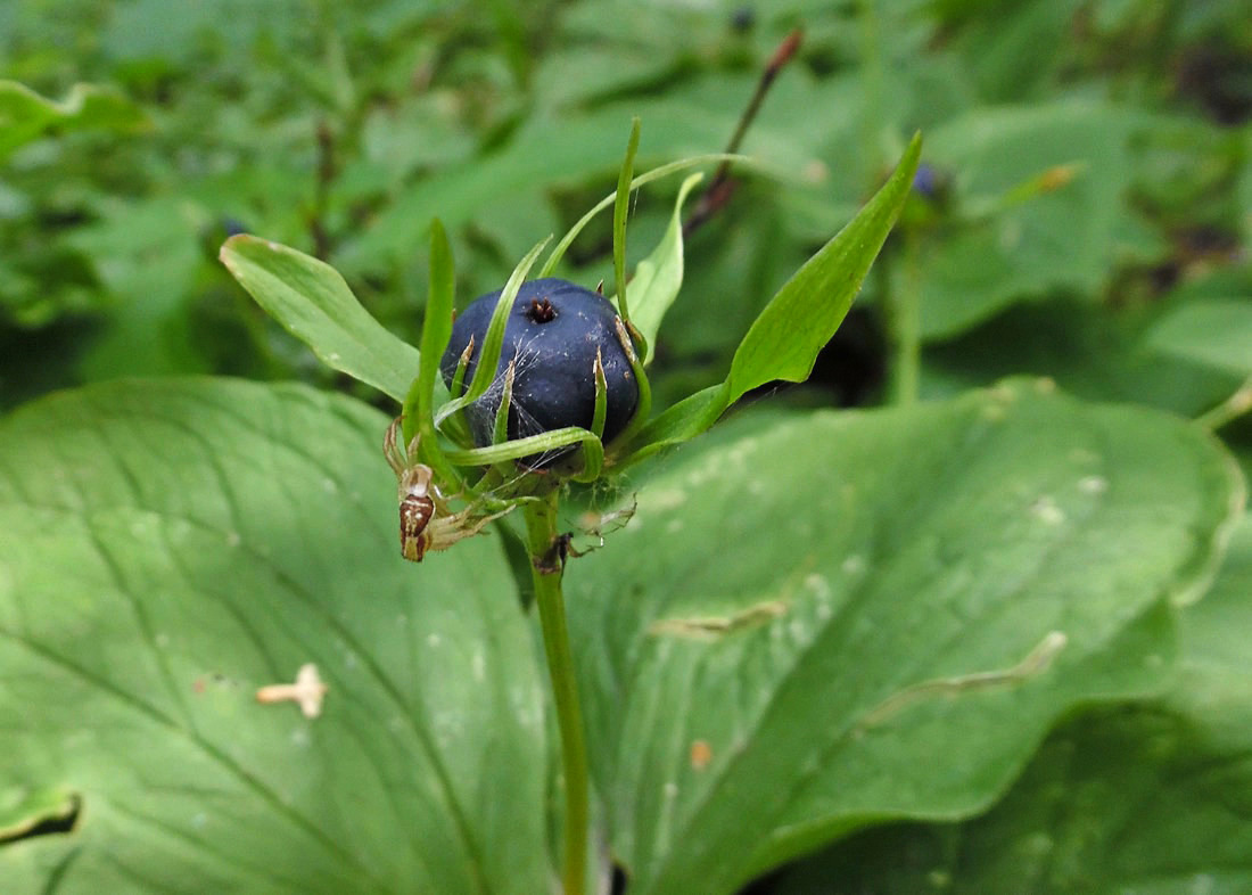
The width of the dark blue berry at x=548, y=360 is 1.2 cm.
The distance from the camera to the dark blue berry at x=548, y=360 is 8.6 cm.
